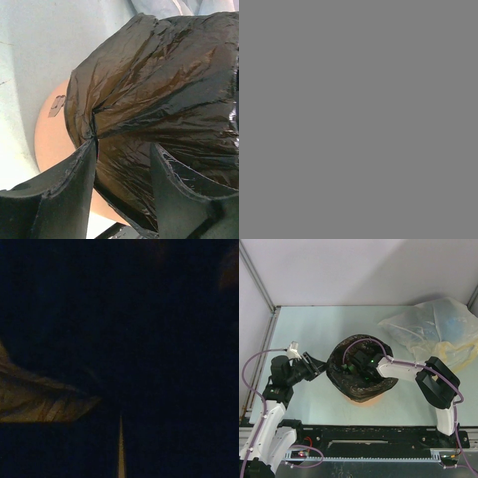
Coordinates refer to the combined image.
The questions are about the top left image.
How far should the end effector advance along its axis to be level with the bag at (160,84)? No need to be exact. ~3 centimeters.
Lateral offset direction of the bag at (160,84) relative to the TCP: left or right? Right.
